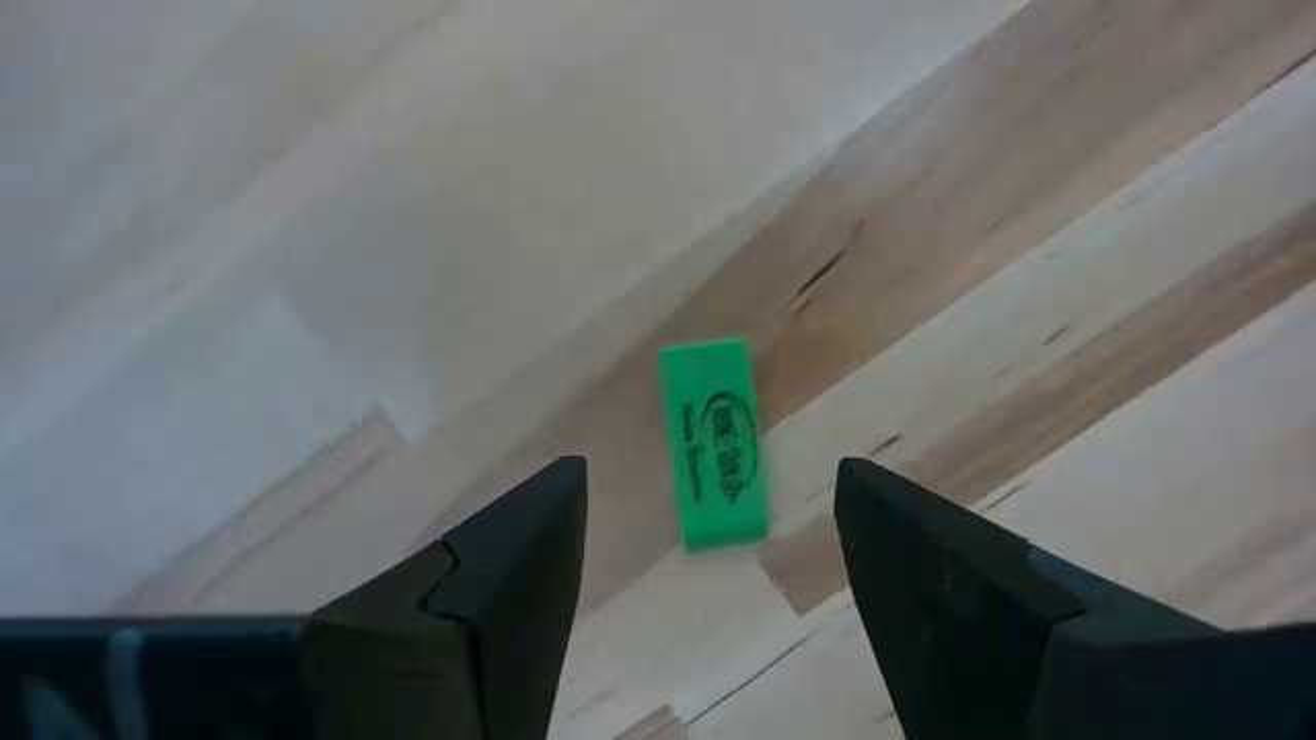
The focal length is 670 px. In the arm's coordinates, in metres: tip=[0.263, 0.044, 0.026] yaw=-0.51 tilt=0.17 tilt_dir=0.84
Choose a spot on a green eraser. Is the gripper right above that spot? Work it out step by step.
Green eraser: pixel (706, 373)
Spot straight below the gripper: (704, 435)
Offset right in the image ~ -0.001 m
Offset up in the image ~ 0.013 m
Image right, in the arm's axes = (cos(yaw), sin(yaw)) = (cos(-0.51), sin(-0.51)) = (0.873, -0.488)
Image up, in the arm's axes = (-sin(yaw), cos(yaw)) = (0.488, 0.873)
Move = offset right * image right + offset up * image up = -0.001 * (0.873, -0.488) + 0.013 * (0.488, 0.873) = (0.005, 0.012) m
Goal = tip + move = (0.263, 0.044) + (0.005, 0.012) = (0.268, 0.056) m
Length of the move = sqrt(0.005**2 + 0.012**2) = 0.013 m
Lined up (within 0.02 m)? 0.013 < 0.02, so yes
